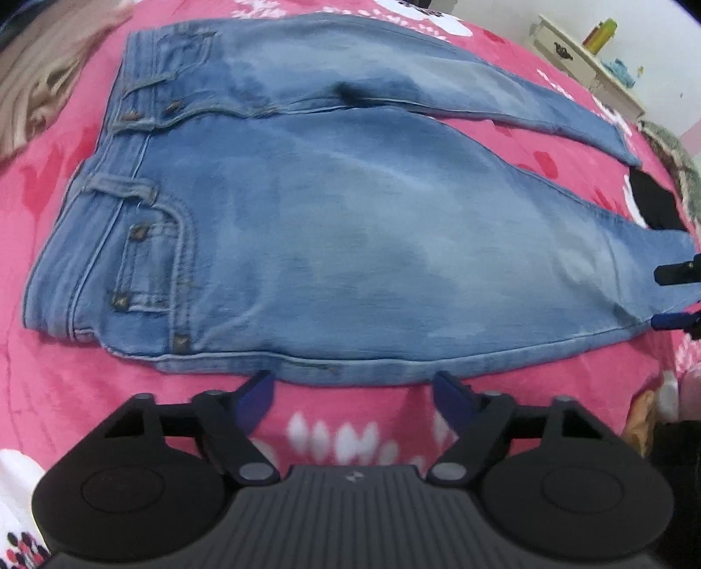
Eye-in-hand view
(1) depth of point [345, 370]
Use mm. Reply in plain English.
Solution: In camera coordinates, point [345, 370] has a depth of 157 millimeters.
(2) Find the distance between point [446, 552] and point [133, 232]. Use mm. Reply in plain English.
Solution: The straight-line distance between point [446, 552] and point [133, 232] is 194 millimeters.
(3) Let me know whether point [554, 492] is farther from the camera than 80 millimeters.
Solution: no
